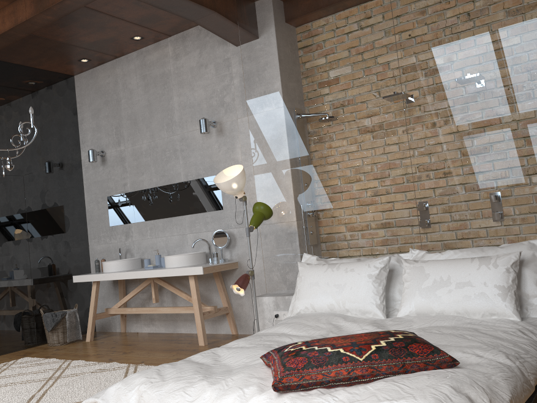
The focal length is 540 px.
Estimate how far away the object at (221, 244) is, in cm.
566.3
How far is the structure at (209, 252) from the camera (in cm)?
576.7
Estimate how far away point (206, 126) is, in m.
5.701
